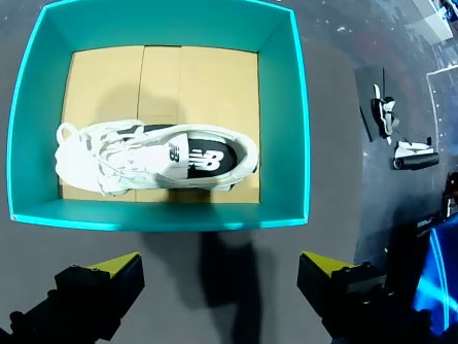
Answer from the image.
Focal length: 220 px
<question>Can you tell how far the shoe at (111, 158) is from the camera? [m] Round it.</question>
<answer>Around 0.25 metres</answer>
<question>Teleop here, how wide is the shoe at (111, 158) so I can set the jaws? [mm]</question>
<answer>Around 73 millimetres</answer>
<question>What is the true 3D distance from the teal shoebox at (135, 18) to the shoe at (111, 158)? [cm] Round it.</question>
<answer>Around 21 centimetres</answer>
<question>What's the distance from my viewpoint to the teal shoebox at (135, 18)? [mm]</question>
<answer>Around 242 millimetres</answer>
